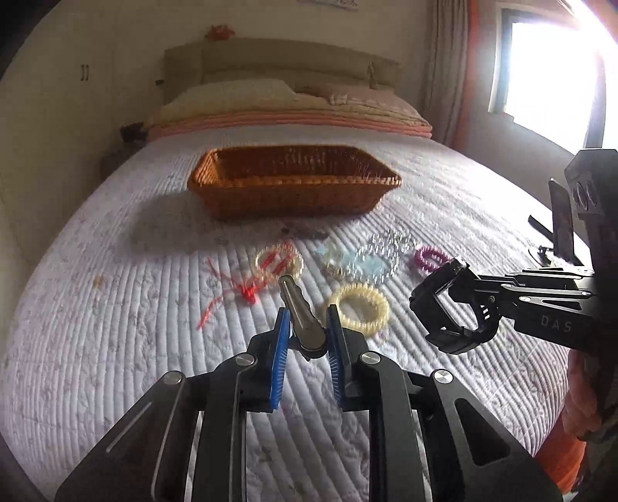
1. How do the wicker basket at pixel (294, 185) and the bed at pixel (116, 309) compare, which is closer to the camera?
the bed
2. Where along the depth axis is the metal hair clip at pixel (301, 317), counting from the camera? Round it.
12 centimeters
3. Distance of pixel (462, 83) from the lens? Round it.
131 centimeters
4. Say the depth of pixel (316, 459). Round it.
11 centimeters
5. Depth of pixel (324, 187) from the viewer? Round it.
28 centimeters
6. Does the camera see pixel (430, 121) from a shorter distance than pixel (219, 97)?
no
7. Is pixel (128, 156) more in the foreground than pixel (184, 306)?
no
